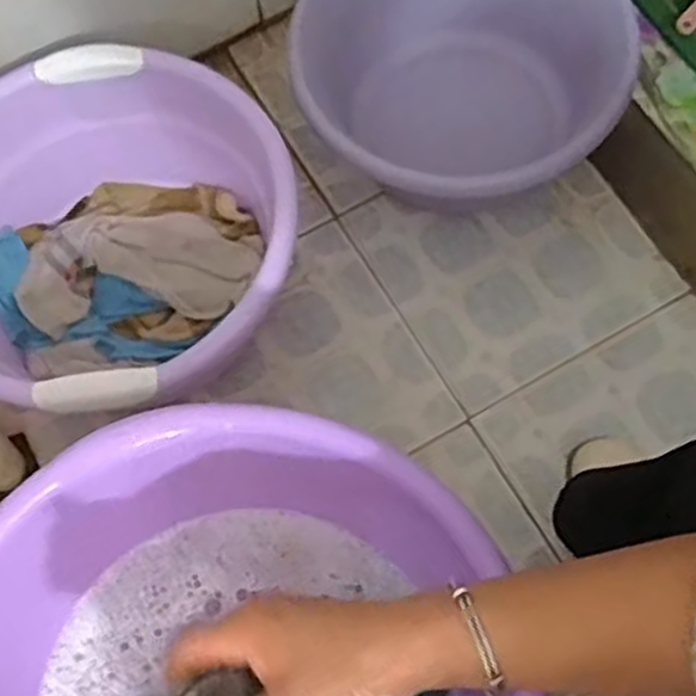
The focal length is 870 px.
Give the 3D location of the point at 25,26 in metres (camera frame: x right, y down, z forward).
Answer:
(-0.357, -0.353, 1.014)

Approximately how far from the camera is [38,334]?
98.7 centimetres

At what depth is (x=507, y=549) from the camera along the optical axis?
90.3cm

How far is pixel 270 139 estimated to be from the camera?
88.0 centimetres

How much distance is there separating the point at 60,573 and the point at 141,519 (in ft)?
0.216

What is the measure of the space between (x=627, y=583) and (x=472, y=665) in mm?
78

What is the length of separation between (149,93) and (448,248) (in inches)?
14.57

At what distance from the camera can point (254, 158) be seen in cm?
92.6

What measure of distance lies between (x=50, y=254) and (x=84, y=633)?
20.33 inches

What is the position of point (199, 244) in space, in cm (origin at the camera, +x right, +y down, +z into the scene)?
(-16.0, -10.9, 96.4)

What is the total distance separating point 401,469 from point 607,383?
0.463 m

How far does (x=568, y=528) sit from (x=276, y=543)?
297 millimetres

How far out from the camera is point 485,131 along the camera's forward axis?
44.91 inches

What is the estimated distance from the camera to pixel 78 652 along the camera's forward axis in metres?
0.597

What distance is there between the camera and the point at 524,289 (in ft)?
3.249

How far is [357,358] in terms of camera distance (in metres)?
0.974

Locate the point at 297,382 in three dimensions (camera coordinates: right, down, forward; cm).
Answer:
(-5.6, 4.2, 98.8)

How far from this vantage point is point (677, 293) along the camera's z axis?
96.3 cm
